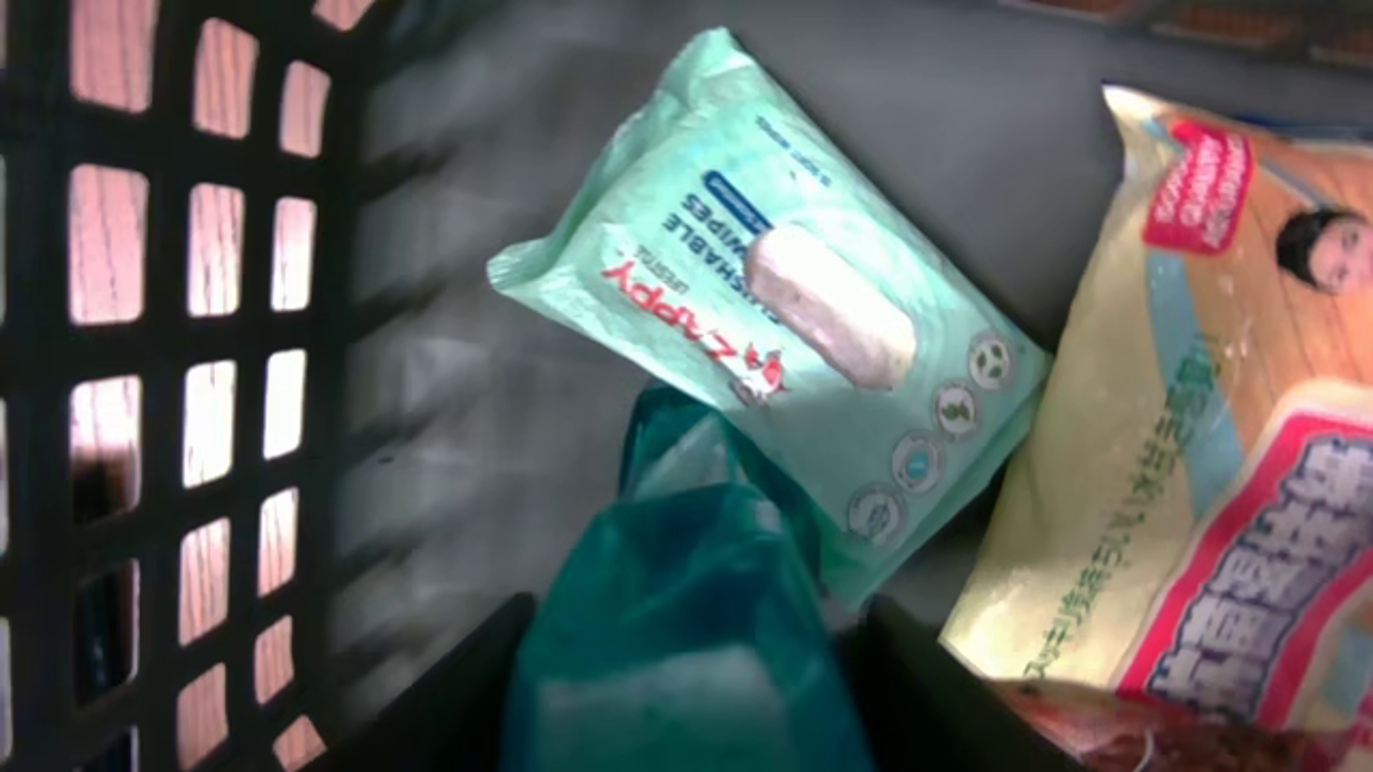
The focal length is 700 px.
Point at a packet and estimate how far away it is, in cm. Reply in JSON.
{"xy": [732, 260], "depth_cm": 15.1}
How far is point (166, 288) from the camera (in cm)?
12.6
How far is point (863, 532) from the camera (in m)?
0.155
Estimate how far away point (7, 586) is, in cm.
10.7
